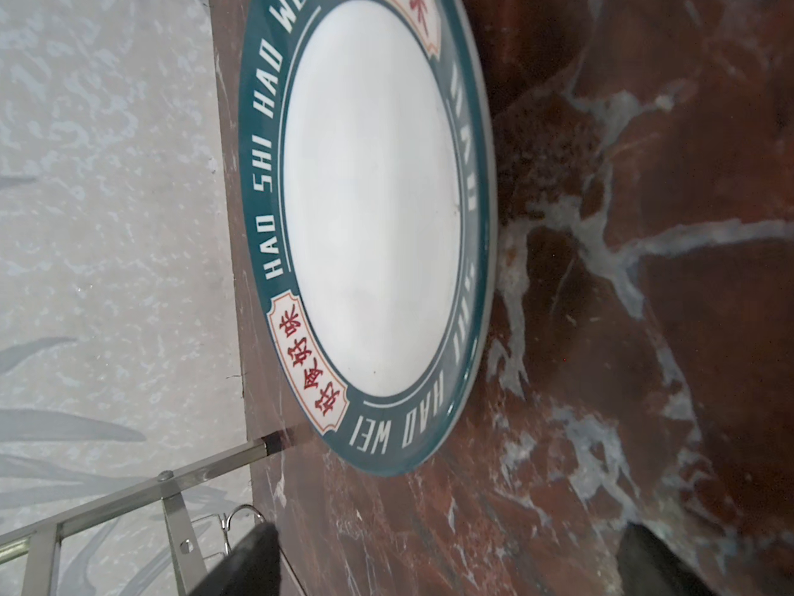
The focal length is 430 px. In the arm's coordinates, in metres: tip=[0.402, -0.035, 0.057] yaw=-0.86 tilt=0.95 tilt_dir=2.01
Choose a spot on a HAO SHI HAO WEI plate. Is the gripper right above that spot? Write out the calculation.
HAO SHI HAO WEI plate: pixel (365, 112)
Going straight down, the gripper lands at: (571, 463)
Offset right in the image ≈ -0.100 m
Offset up in the image ≈ 0.098 m
Image right, in the arm's axes = (cos(yaw), sin(yaw)) = (cos(-0.86), sin(-0.86)) = (0.652, -0.758)
Image up, in the arm's axes = (-sin(yaw), cos(yaw)) = (0.758, 0.652)
Move = offset right × image right + offset up × image up = -0.100 × (0.652, -0.758) + 0.098 × (0.758, 0.652) = (0.009, 0.140) m
Goal = tip + move = (0.402, -0.035) + (0.009, 0.140) = (0.411, 0.105) m
Distance to move = √(0.009² + 0.140²) = 0.140 m
Lined up (within 0.02 m)? 0.140 ≥ 0.02, so no
